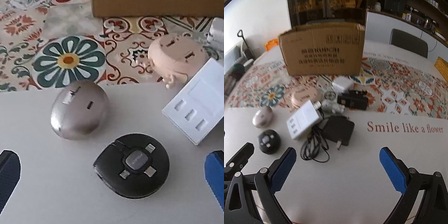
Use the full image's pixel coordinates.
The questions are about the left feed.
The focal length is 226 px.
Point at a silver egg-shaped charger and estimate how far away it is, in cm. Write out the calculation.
Position in the image: (79, 109)
Opposite edges: (52, 128), (103, 91)
Size in pixels = sqrt((103 - 52)^2 + (128 - 91)^2) = 63 px
Real size: about 5.9 cm
Distance from the camera = focal length * real size / size in pixels = 226 * 5.9 / 63 = 21.2 cm
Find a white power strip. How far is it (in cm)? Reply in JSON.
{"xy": [207, 107], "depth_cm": 19.3}
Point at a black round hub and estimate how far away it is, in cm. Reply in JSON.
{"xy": [132, 169], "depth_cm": 16.0}
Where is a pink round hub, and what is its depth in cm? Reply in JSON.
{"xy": [176, 56], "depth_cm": 22.4}
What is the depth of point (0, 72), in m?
0.267
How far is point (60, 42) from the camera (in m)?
0.299
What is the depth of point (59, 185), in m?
0.177
